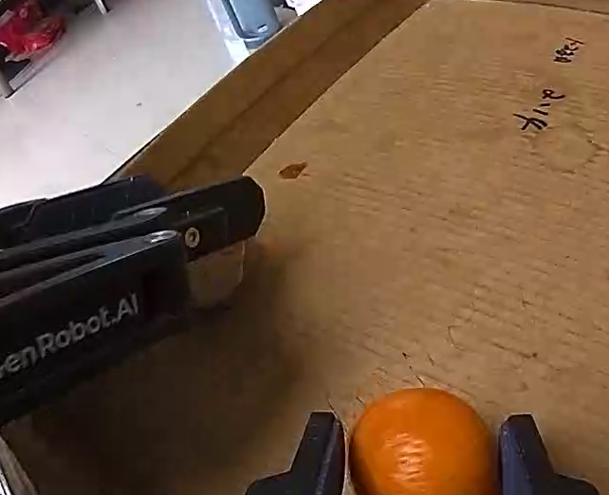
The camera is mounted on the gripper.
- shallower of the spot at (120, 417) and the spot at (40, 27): The spot at (120, 417)
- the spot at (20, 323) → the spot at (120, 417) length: 4.1 inches
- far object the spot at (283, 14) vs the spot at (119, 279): The spot at (283, 14)
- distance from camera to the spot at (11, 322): 3.4 inches
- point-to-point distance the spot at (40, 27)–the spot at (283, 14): 88.8 inches
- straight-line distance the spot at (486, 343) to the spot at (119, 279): 3.9 inches
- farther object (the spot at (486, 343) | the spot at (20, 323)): The spot at (486, 343)
